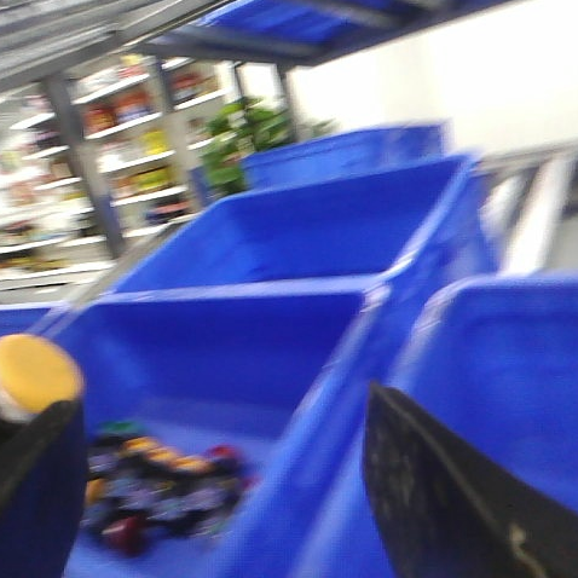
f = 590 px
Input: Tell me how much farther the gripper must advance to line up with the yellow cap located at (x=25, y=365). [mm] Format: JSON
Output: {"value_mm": 104}
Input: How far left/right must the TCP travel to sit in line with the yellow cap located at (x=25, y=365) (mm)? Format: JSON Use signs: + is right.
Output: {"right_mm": -75}
